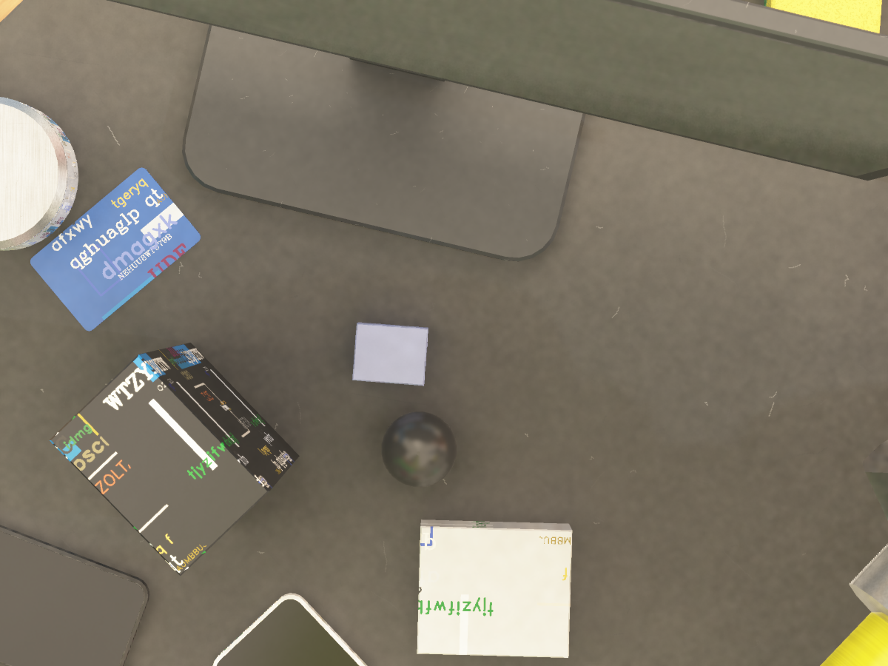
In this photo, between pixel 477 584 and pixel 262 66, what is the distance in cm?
31.7

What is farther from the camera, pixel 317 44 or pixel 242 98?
pixel 242 98

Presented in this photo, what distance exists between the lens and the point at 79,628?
3.019ft

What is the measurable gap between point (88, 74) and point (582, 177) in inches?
11.39

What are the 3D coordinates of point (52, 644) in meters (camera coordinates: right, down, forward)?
(-0.225, 0.179, 0.920)

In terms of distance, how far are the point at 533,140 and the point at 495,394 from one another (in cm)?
14.7

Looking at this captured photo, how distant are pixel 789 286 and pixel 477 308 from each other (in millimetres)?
180

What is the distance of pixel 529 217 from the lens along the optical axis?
911 mm

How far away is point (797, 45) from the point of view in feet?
1.711

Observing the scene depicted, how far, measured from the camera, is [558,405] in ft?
3.032

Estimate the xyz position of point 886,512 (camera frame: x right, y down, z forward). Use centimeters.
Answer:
(20.1, 8.2, 73.0)

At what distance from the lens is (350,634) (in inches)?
36.55

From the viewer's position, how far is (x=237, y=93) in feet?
2.982

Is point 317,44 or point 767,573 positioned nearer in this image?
point 317,44

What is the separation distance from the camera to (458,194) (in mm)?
911

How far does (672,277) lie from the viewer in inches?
36.30

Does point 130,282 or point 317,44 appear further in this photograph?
point 130,282
